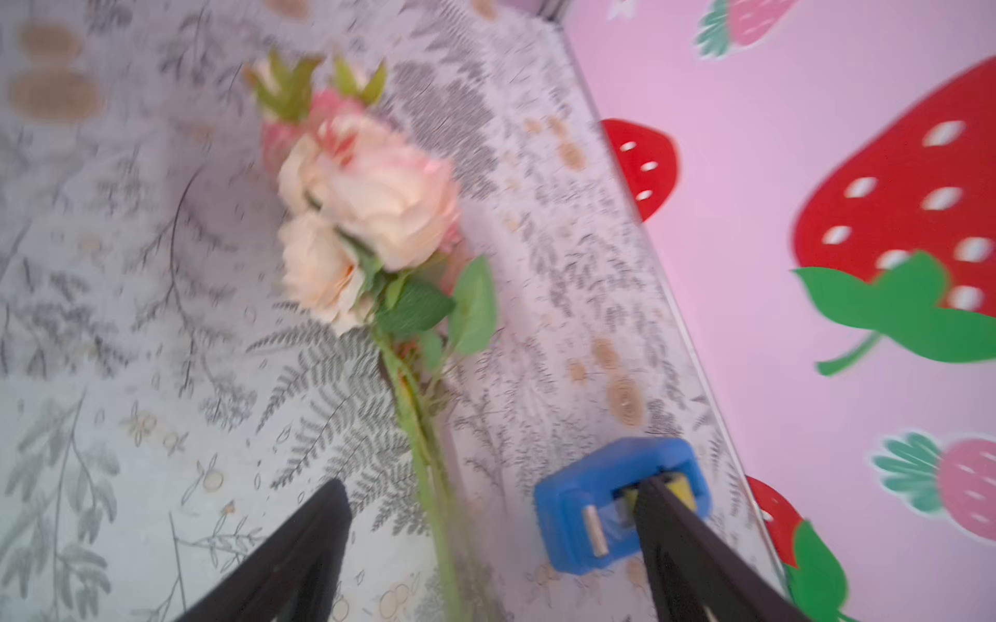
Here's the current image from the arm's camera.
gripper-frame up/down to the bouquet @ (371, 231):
Up: 0.044 meters
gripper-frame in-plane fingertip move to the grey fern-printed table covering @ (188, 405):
Left: 0.161 meters; down: 0.037 meters
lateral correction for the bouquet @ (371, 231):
Left: 0.058 meters
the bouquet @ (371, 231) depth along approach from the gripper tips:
0.097 meters
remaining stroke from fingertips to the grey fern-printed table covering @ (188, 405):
0.077 meters
